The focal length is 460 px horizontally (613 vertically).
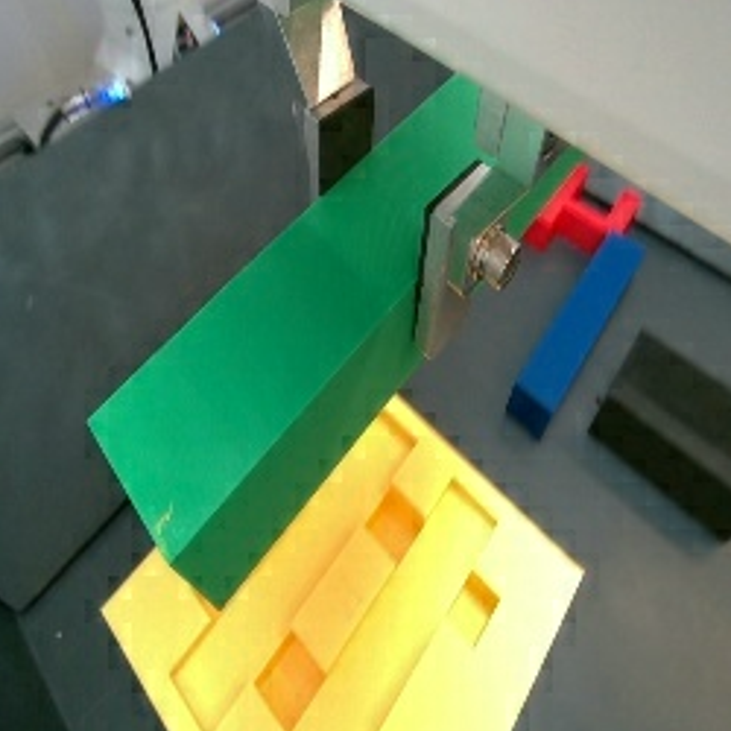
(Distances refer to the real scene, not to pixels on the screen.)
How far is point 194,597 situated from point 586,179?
1.772 feet

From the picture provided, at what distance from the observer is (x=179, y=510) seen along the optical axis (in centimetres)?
10.9

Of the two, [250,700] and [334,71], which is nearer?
[334,71]

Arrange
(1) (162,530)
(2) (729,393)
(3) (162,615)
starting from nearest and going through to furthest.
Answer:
1. (1) (162,530)
2. (3) (162,615)
3. (2) (729,393)

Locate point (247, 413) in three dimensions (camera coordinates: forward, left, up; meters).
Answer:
(0.120, 0.031, -0.010)

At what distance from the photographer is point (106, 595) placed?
0.354 metres

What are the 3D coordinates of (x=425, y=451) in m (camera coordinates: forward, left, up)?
(0.350, -0.046, -0.049)

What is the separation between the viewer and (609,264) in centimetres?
46.1

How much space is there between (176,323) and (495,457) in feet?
0.974

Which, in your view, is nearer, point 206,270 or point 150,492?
point 150,492

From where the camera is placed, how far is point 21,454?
33.9cm

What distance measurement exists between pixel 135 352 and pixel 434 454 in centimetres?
25.7

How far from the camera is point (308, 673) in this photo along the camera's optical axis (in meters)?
0.303

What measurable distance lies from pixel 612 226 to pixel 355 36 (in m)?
0.320

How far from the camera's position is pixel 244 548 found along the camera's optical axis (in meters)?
0.128

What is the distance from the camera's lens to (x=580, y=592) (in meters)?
0.355

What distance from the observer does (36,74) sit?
2.253ft

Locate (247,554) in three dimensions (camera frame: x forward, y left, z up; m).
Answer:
(0.131, 0.034, -0.041)

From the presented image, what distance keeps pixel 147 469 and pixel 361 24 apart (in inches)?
19.74

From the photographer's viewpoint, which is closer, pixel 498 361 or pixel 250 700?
pixel 250 700

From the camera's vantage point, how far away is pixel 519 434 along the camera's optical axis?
0.418 m

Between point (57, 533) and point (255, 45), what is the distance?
0.371 meters

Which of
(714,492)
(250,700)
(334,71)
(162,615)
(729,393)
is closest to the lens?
(334,71)
